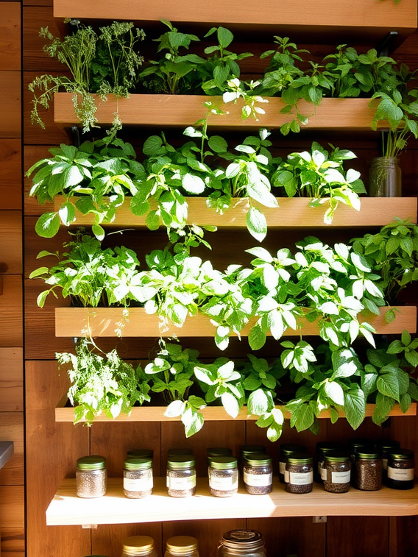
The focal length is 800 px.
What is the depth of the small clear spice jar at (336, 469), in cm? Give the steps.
Opposite edges: (336, 450), (336, 493)
Actual size: about 12.0 cm
Size in pixels = 493 - 450 = 43 px
Distance from the camera = focal length * actual size / size in pixels = 800 * 12.0 / 43 = 223.3 cm
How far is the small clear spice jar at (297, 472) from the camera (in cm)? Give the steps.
Opposite edges: (298, 454), (298, 493)
Actual size: about 10.9 cm
Size in pixels = 493 - 454 = 39 px
Distance from the camera = focal length * actual size / size in pixels = 800 * 10.9 / 39 = 223.6 cm
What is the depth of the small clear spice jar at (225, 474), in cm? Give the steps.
Opposite edges: (222, 456), (222, 497)
Actual size: about 11.3 cm
Size in pixels = 497 - 456 = 41 px
Distance from the camera = focal length * actual size / size in pixels = 800 * 11.3 / 41 = 220.5 cm
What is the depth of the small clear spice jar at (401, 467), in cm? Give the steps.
Opposite edges: (400, 449), (400, 489)
Actual size: about 11.4 cm
Size in pixels = 489 - 449 = 40 px
Distance from the camera = focal length * actual size / size in pixels = 800 * 11.4 / 40 = 228.0 cm
